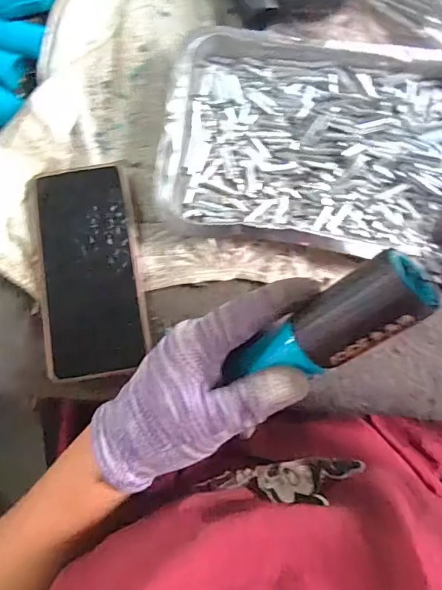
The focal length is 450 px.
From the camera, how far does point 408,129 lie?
37.0 centimetres

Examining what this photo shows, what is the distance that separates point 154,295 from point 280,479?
15.0 centimetres

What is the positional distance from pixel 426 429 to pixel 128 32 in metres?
0.469

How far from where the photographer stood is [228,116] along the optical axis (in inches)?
14.28

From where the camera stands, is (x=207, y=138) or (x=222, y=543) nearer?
(x=222, y=543)

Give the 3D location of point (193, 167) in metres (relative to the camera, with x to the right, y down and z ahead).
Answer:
(-0.023, -0.104, 0.354)

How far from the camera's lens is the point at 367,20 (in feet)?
1.291

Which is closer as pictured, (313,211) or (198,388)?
(198,388)

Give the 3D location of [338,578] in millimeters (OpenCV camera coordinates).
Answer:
(52, 127, 237)

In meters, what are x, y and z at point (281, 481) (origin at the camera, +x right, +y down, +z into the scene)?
(0.037, 0.119, 0.324)

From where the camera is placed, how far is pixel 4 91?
1.122ft

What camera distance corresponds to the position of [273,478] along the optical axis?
0.328 meters

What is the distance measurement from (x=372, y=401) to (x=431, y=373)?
0.161 ft

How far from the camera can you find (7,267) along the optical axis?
32.8 cm

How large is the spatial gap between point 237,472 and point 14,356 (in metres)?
0.184

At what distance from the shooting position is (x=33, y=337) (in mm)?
335

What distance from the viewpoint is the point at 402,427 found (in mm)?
474

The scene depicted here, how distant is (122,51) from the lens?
0.378 metres

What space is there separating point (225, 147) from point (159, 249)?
0.332 feet

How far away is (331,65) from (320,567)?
345 millimetres

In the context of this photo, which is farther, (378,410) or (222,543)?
(378,410)
